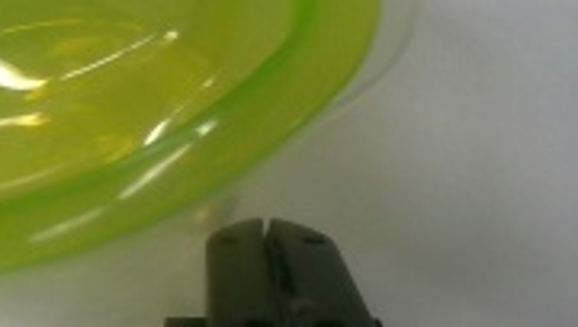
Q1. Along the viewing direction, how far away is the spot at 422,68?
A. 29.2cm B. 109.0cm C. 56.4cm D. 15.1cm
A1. D

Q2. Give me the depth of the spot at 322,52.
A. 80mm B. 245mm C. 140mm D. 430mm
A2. C

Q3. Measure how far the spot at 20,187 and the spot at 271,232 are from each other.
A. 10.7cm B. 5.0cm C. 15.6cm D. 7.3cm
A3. B

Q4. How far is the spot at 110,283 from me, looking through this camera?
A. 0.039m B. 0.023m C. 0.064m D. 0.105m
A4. D

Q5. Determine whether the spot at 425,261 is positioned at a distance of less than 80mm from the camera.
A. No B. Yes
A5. A

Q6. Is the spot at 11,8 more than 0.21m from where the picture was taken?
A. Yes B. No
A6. B

